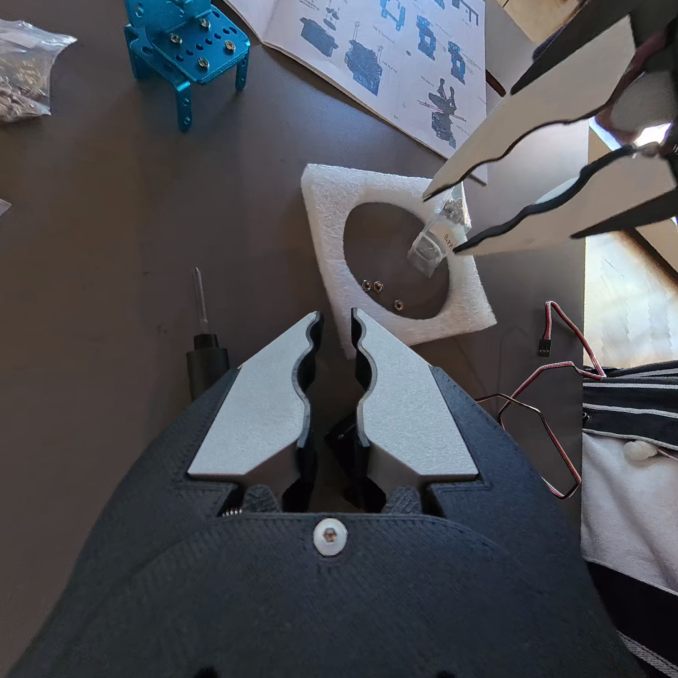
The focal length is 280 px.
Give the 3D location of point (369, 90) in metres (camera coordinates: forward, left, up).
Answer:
(0.222, -0.024, 0.194)

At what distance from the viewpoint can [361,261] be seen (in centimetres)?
18.3

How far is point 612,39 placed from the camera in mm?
115

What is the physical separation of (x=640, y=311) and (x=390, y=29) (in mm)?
3878

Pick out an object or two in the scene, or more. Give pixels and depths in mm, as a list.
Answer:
- screwdriver (206, 360): 119 mm
- blue metal bracket assembly (190, 51): 134 mm
- open instruction booklet (385, 63): 240 mm

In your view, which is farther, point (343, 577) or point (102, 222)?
point (102, 222)

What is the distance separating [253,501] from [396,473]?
32 millimetres

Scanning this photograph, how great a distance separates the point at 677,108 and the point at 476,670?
0.691 ft

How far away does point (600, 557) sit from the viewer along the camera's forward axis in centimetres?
18.9

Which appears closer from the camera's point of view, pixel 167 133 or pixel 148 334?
pixel 148 334

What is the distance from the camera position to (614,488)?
201mm

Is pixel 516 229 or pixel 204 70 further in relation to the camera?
pixel 516 229

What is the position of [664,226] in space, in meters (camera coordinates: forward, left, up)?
(2.957, -3.386, 1.169)

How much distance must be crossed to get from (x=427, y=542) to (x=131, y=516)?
5.7 cm

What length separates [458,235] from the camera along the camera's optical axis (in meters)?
0.193

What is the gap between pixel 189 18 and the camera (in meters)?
0.136

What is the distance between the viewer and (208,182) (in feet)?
0.497

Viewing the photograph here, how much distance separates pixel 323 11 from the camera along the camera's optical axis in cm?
21.7
